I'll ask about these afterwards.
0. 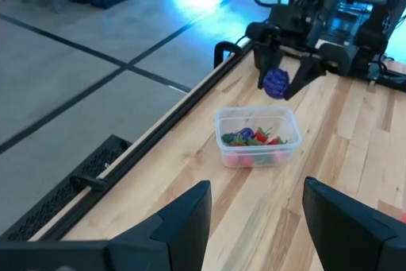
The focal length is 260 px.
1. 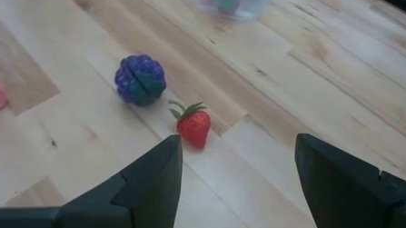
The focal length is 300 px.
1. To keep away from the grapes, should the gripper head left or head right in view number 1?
right
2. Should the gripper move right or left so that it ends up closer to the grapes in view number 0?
right
